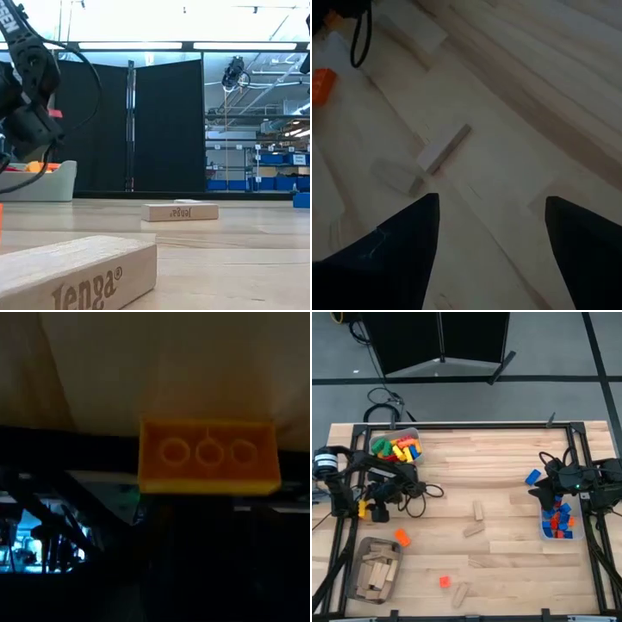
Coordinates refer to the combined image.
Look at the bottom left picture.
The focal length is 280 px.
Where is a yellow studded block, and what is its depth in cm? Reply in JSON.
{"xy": [207, 456], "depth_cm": 12.4}
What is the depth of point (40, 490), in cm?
14.5
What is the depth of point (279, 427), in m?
0.142
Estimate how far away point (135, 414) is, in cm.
12.7
